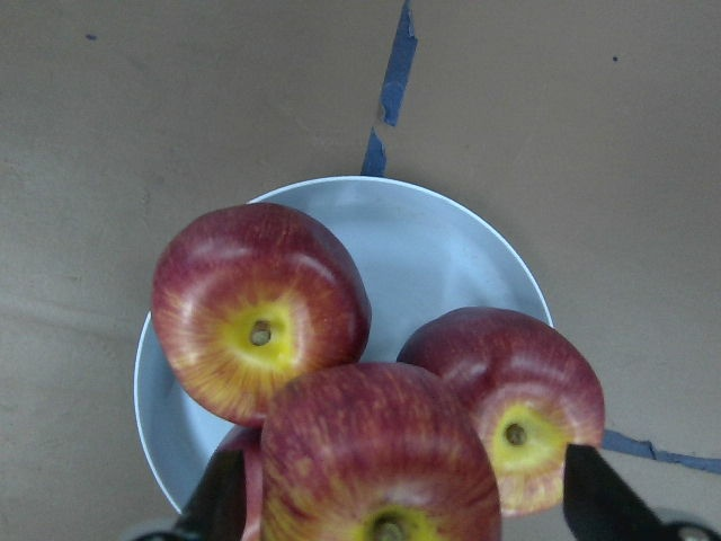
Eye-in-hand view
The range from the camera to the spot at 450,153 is 23.2 centimetres.
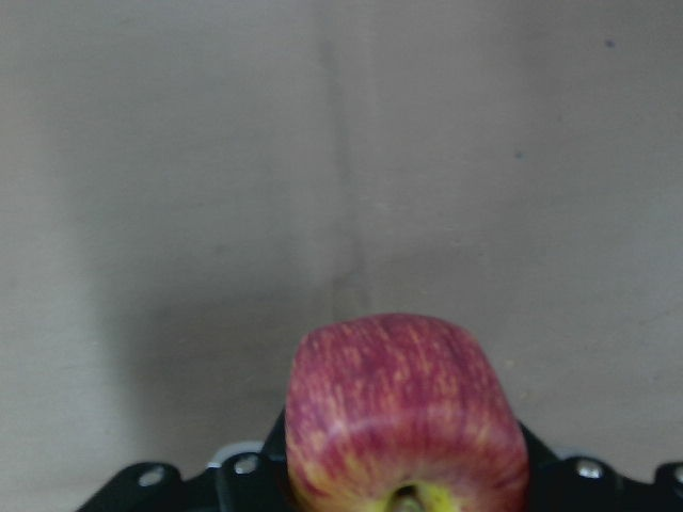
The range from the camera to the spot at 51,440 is 19.7 centimetres.
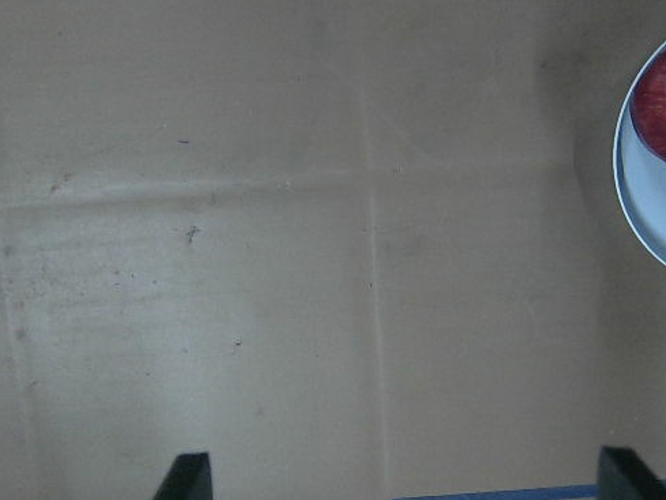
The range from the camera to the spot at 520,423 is 44.9 centimetres.
